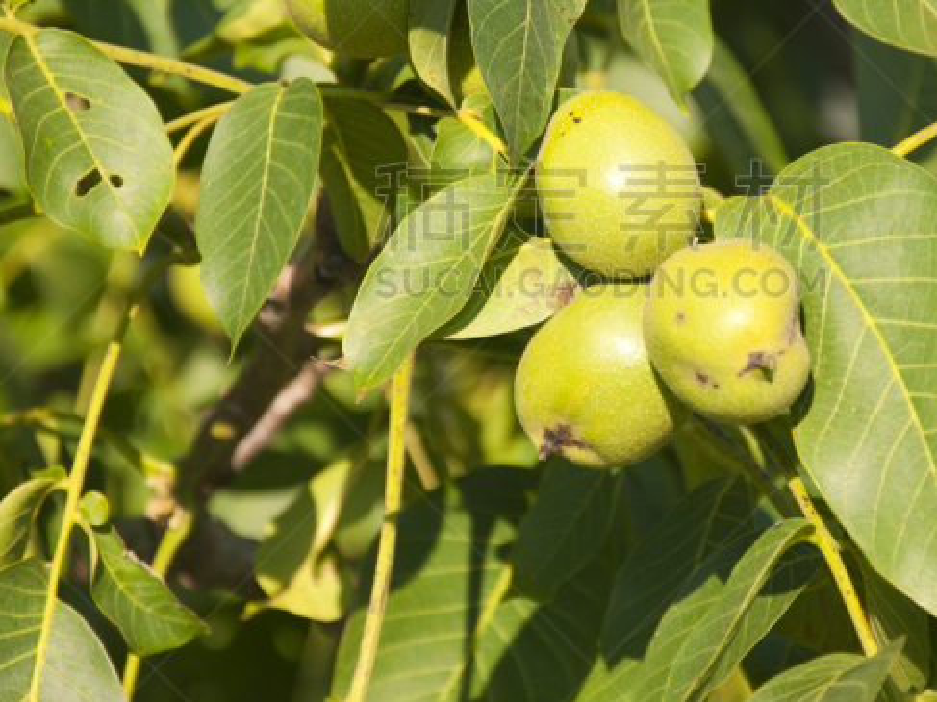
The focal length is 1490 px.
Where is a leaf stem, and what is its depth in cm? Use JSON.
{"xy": [104, 47], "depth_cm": 39.3}
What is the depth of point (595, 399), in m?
0.367
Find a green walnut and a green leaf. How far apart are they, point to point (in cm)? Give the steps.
Green walnut: at (616, 185), depth: about 35.3 cm
Green leaf: at (897, 372), depth: about 34.0 cm
Gap across the image: about 7.7 cm
Depth gap = 35.3 - 34.0 = 1.3 cm
Total distance = sqrt(gap across the image^2 + depth gap^2) = sqrt(7.7^2 + 1.3^2) = 7.8 cm
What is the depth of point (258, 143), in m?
0.383
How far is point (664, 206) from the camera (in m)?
0.358
